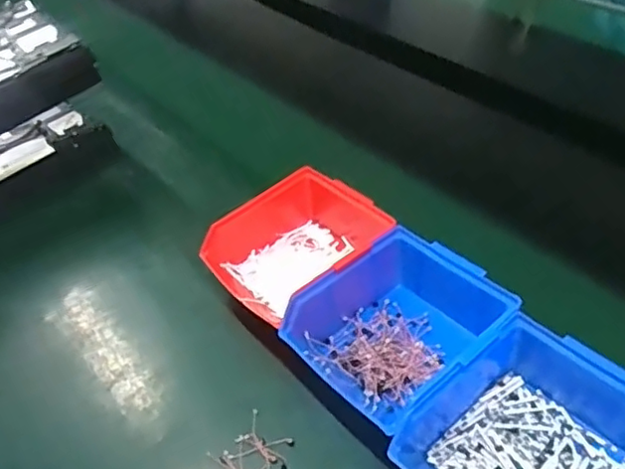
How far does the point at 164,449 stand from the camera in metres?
0.450

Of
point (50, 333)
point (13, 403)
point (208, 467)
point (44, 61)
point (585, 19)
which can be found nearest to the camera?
point (208, 467)

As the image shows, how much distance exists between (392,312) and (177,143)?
38.4cm

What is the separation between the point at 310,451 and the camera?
1.443 feet

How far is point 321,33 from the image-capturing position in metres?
1.099

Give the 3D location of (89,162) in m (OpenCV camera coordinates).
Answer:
(-0.268, -0.087, 0.720)

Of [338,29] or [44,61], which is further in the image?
[338,29]

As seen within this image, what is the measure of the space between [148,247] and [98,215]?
86mm

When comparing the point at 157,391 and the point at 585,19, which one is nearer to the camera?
the point at 157,391

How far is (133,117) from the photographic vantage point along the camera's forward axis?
780 mm

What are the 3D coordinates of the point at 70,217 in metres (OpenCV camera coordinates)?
(-0.272, -0.020, 0.669)

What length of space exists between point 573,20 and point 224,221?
97.7cm

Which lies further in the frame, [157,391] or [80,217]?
[80,217]

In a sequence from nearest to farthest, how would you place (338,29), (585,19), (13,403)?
(13,403) → (338,29) → (585,19)

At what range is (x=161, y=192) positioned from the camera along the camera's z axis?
70.3 cm

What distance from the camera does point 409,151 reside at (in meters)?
1.143

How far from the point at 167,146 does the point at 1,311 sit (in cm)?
28.7

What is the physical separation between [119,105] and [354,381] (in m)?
0.562

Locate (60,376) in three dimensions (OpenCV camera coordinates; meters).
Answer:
(-0.213, 0.120, 0.503)

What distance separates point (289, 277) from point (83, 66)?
0.302 meters

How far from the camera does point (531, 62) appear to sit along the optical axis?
50.93 inches

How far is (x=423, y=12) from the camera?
67.04 inches

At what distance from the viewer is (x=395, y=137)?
114.7 cm
